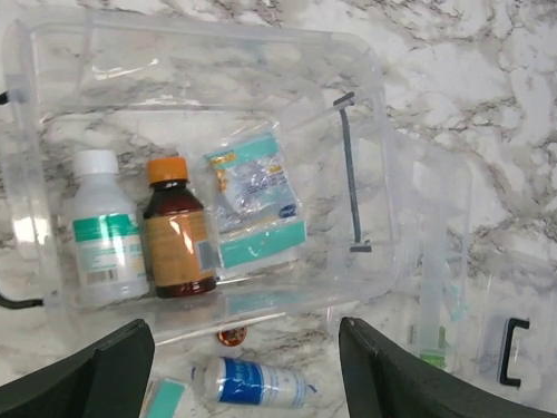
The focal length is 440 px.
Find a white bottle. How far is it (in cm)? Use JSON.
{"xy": [107, 234], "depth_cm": 28.1}
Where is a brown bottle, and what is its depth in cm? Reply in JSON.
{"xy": [176, 231], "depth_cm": 30.2}
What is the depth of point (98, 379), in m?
0.100
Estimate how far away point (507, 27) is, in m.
0.519
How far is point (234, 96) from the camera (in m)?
0.367
